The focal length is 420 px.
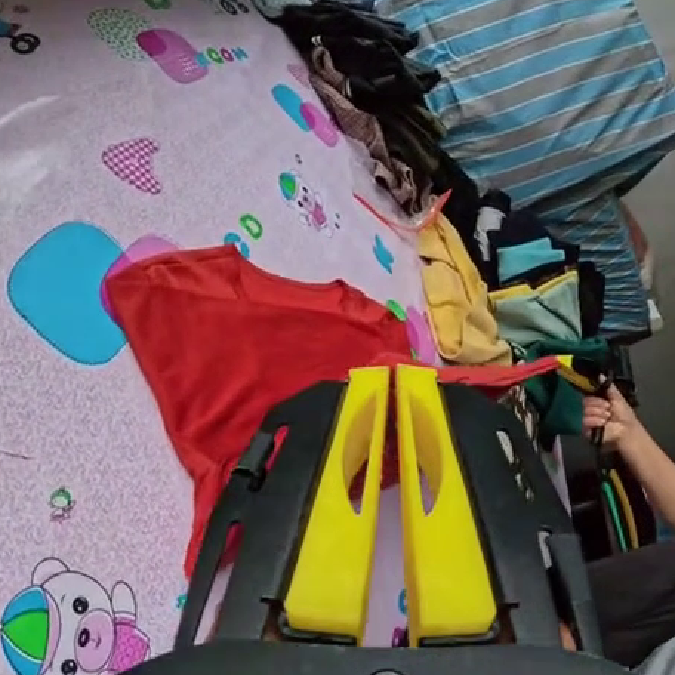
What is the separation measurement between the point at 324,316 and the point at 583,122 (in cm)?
118.2

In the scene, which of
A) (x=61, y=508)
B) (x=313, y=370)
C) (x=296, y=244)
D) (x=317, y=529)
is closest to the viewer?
(x=317, y=529)

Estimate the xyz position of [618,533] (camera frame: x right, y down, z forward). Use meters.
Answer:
(1.590, 1.098, 1.854)

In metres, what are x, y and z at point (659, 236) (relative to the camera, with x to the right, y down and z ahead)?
(1.775, -0.612, 1.861)

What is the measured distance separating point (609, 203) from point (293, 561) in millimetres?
1743

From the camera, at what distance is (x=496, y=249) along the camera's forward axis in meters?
1.17

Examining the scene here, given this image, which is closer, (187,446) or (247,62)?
(187,446)

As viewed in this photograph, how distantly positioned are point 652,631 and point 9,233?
840 mm

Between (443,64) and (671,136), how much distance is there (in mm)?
821

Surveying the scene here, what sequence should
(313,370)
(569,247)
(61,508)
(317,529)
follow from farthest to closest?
(569,247)
(313,370)
(61,508)
(317,529)

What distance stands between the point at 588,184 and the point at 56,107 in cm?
152.9

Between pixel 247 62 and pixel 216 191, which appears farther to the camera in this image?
pixel 247 62

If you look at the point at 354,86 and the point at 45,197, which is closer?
the point at 45,197

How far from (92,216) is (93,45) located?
286mm

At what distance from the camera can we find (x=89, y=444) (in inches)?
11.37

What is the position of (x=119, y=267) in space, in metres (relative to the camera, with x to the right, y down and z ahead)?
(-0.209, -0.069, 0.370)

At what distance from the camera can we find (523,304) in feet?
3.32

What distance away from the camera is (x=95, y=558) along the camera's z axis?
0.831 ft

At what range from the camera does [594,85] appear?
1030 millimetres

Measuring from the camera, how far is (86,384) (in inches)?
12.07

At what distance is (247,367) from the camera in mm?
437

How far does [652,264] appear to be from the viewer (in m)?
1.72

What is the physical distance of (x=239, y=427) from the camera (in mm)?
397
